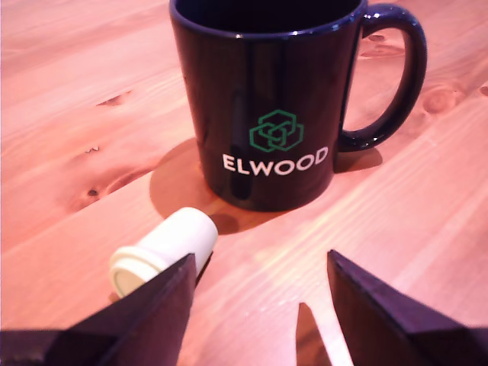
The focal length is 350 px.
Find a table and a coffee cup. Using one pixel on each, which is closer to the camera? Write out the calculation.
Table: pixel (69, 115), depth: about 26.2 cm
Coffee cup: pixel (271, 99), depth: about 13.8 cm
Depths: 13.8 < 26.2
Answer: coffee cup
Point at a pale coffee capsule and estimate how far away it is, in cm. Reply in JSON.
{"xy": [165, 250], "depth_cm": 12.4}
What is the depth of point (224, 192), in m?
0.190
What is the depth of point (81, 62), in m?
0.319
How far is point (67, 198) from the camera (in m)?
0.203
